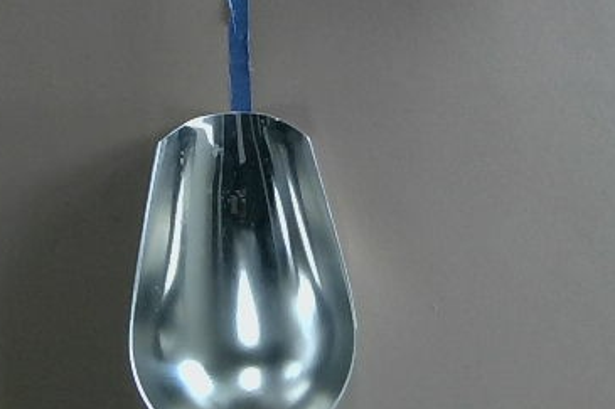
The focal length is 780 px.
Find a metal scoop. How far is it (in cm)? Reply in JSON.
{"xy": [243, 303], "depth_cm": 34.4}
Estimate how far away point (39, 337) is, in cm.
37.4
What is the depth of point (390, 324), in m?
0.371
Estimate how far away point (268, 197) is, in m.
0.353
